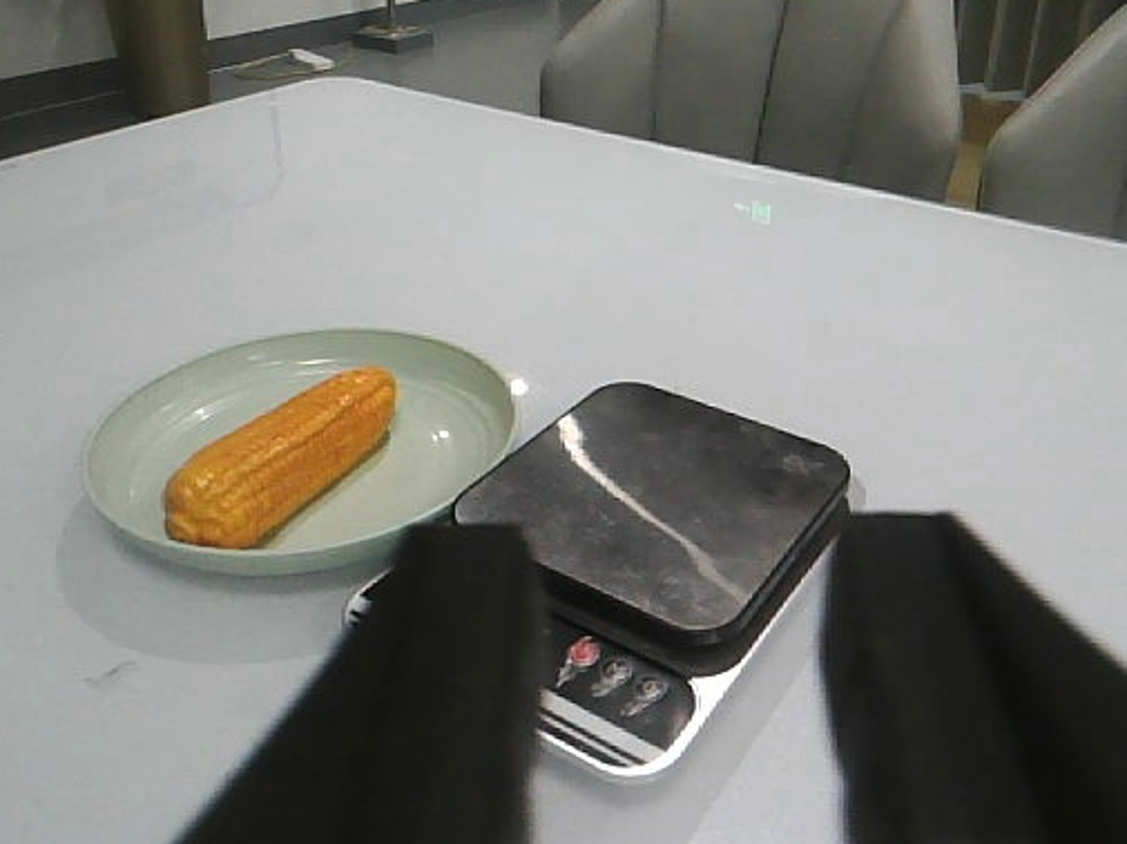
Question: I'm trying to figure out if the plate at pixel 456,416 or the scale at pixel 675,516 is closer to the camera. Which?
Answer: The scale

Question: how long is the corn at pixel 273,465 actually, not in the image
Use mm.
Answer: Roughly 129 millimetres

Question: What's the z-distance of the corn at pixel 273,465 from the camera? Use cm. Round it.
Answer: Roughly 48 centimetres

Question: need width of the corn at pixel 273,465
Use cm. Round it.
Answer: Roughly 4 centimetres

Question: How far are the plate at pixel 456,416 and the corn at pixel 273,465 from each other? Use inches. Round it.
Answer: Roughly 5 inches

